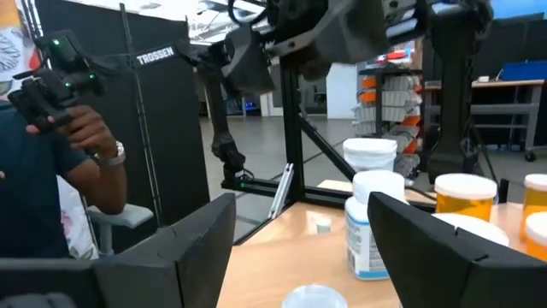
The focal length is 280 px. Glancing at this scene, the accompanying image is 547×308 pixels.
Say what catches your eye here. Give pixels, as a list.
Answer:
- person (52, 180)
- clear bottle (359, 231)

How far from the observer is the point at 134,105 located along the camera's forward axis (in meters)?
2.016

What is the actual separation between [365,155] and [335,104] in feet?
11.230

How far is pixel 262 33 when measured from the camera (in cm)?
23.7

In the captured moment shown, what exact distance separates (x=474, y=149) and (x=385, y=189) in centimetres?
43.0

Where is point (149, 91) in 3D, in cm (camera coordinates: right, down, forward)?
(-95.1, -49.1, 209.6)

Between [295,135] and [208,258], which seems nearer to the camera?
[208,258]

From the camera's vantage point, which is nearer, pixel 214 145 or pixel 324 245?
pixel 324 245

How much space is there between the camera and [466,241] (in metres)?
0.065

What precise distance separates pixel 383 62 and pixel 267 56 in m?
2.565

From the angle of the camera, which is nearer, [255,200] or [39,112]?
[39,112]

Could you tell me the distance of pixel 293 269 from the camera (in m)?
0.244

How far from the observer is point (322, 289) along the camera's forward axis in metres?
0.134

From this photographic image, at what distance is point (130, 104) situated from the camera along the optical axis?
1.994m

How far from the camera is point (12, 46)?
1.258 meters

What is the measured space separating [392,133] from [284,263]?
106.83 inches

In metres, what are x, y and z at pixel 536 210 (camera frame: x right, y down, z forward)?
(0.238, 0.050, 0.248)

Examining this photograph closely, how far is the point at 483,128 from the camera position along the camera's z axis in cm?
347.4
